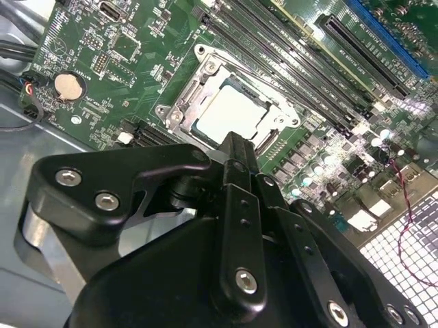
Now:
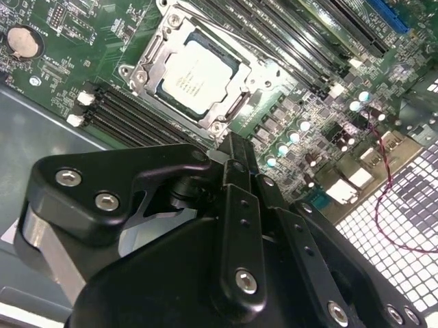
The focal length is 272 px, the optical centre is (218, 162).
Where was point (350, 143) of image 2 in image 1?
[370, 175]
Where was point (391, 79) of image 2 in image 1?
[410, 117]
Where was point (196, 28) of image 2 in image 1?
[231, 74]
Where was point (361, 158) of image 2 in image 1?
[380, 189]
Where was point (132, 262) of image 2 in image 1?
on the gripper
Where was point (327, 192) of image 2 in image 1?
[347, 220]
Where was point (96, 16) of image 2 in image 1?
[137, 62]
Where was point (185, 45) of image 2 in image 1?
[220, 89]
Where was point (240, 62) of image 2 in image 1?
[271, 104]
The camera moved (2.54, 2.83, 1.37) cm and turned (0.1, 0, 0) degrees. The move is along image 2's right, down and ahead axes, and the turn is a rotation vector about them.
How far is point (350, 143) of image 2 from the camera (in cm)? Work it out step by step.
Match in image 1: (370, 175)
Lens distortion: small
Corrected for the turn = (370, 175) rotated by (-0.1, 0, 0) degrees = (370, 175)
Disparity in y = 175 - 143 = 32 px
Pixels from centre = 175 - 162 = 13 px
Depth = (focal length * move down - pixels from centre * move ahead) / disparity = (272 * 2.83 - 13 * 1.37) / 32 = (769.76 - 17.81) / 32 = 751.95 / 32 = 23.5 cm
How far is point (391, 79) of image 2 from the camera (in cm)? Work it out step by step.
Match in image 1: (410, 117)
Lens distortion: small
Corrected for the turn = (410, 117) rotated by (-0.1, 0, 0) degrees = (410, 117)
Disparity in y = 117 - 79 = 38 px
Pixels from centre = 117 - 162 = -45 px
Depth = (focal length * move down - pixels from centre * move ahead) / disparity = (272 * 2.83 - (-45) * 1.37) / 38 = (769.76 - (-61.65)) / 38 = 831.41 / 38 = 21.9 cm
